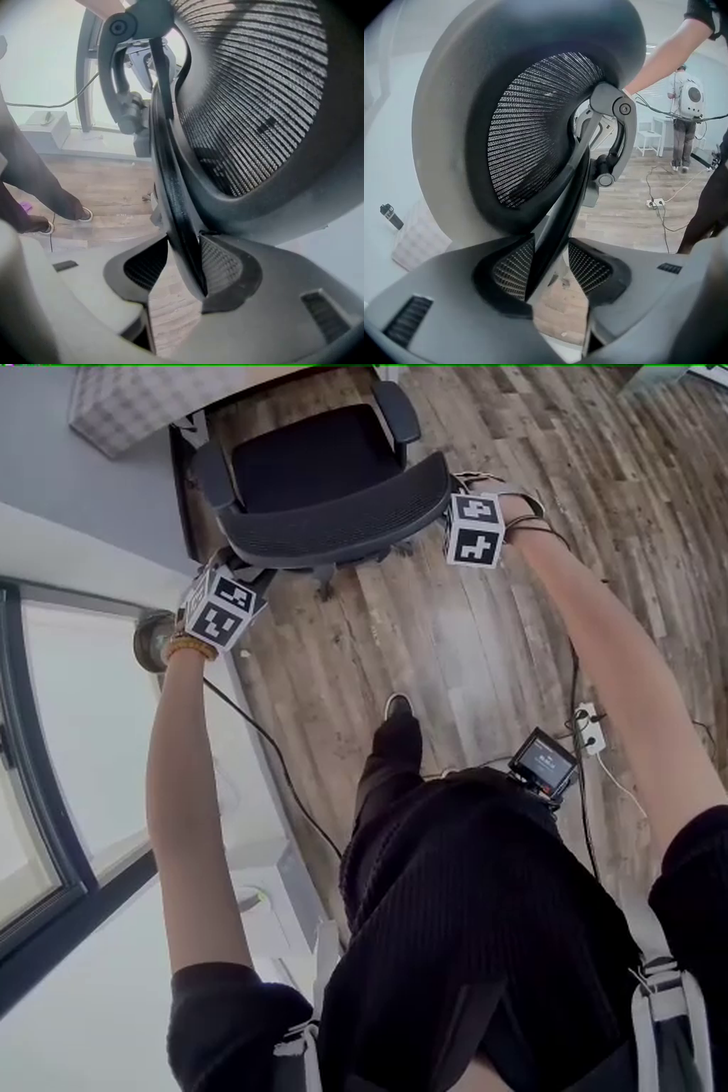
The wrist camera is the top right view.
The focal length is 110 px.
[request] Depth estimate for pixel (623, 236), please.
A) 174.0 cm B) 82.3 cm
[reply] B
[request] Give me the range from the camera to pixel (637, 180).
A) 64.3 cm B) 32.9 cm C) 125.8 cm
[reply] C
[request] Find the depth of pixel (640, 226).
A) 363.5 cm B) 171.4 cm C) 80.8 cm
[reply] C
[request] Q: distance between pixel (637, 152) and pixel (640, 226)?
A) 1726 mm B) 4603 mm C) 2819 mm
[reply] A
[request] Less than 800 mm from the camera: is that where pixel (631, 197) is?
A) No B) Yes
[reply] A
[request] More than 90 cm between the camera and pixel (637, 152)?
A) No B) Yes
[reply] B
